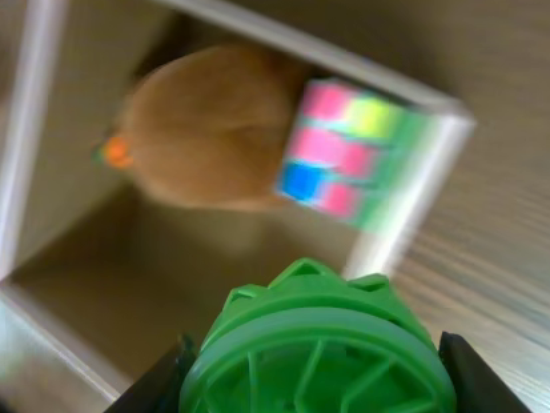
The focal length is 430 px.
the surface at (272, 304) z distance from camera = 82 mm
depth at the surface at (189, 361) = 89 mm
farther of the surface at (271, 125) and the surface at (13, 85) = the surface at (13, 85)
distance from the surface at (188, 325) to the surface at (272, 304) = 226 mm
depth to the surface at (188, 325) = 292 mm
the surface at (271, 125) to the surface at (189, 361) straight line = 137 mm
